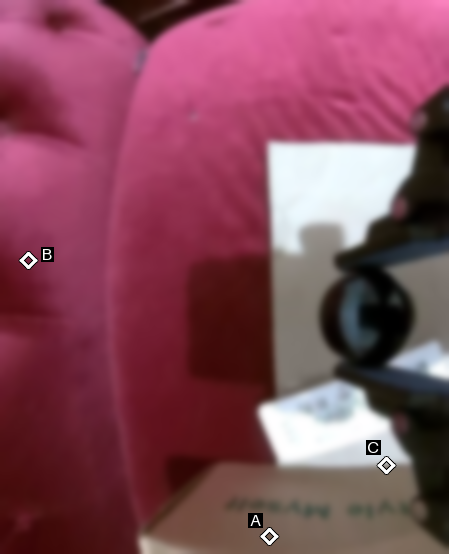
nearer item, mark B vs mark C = mark C
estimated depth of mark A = 11 cm
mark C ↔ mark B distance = 35 cm
